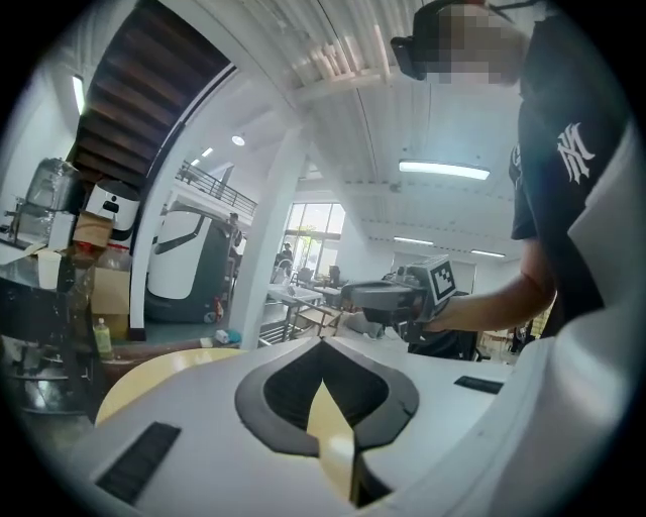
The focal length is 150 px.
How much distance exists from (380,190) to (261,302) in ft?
8.762

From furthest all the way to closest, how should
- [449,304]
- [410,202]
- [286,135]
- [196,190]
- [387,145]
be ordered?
[196,190] → [410,202] → [387,145] → [286,135] → [449,304]

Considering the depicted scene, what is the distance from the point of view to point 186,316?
103.5 centimetres

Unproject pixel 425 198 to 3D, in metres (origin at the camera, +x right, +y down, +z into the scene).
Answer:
(1.998, -1.166, 2.569)

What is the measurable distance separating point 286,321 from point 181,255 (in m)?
1.095

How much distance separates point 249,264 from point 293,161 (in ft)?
3.658

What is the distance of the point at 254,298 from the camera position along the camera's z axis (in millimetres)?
1267

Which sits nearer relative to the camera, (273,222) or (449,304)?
(449,304)

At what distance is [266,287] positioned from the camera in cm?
138.5

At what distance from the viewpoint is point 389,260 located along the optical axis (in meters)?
5.672

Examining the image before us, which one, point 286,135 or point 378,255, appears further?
point 378,255

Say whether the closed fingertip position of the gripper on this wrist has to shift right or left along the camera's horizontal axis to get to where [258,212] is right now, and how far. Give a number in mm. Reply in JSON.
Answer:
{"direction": "left", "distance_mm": 622}

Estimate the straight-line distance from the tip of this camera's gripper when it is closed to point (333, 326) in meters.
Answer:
1.760

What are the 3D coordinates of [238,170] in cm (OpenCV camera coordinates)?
(-381.2, -393.7, 579.4)

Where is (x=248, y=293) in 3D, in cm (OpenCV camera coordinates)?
(-64.7, 30.9, 122.7)

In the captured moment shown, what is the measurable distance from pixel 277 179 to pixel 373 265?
518.2 centimetres

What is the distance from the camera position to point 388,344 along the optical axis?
249.4cm

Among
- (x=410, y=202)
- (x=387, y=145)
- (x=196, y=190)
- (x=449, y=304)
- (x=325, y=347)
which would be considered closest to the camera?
(x=325, y=347)

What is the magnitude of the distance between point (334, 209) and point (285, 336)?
6.320 m

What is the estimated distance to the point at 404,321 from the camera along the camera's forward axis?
0.230 m

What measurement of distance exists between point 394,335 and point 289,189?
3449 mm

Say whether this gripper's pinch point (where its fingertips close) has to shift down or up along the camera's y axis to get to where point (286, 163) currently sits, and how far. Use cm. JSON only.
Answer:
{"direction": "up", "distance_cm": 99.9}

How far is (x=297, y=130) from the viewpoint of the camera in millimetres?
1423

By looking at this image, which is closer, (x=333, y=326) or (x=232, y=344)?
(x=232, y=344)

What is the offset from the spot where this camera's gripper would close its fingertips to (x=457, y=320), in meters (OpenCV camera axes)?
(0.228, 0.058, 0.096)

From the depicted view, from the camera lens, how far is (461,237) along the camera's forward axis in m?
3.663

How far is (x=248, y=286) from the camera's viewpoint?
4.072 feet
